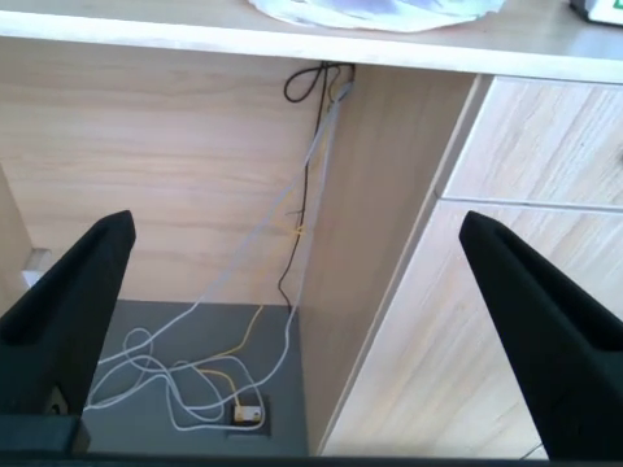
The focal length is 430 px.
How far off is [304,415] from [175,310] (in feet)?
1.552

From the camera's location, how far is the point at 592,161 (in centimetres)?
43.8

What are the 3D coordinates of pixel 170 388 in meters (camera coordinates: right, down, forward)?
(-0.366, 0.403, 1.085)

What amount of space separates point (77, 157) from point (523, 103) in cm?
88.8

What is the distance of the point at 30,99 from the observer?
828 mm

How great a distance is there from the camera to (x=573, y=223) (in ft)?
1.622

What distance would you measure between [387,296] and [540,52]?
32.8cm

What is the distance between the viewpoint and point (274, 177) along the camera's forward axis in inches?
39.75

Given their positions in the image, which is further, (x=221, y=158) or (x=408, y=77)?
(x=221, y=158)

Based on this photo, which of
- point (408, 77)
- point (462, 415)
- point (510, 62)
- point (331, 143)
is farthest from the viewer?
point (331, 143)

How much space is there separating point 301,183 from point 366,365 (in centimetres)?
48.5

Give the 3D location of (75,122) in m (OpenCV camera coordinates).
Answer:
(-0.497, -0.235, 0.872)

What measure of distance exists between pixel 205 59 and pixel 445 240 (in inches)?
23.20

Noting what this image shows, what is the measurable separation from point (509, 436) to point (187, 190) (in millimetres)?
871

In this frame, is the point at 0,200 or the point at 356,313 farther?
the point at 0,200

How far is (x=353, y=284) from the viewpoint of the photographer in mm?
738

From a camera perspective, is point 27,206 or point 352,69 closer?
point 352,69

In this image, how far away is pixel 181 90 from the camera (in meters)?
0.852

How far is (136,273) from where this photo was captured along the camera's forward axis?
3.906 feet

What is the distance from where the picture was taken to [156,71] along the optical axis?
0.823 metres

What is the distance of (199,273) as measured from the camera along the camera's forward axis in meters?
1.207

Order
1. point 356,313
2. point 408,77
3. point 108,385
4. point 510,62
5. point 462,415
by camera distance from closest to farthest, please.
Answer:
point 510,62
point 408,77
point 356,313
point 462,415
point 108,385

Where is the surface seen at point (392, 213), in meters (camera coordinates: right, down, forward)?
(0.105, -0.026, 0.585)
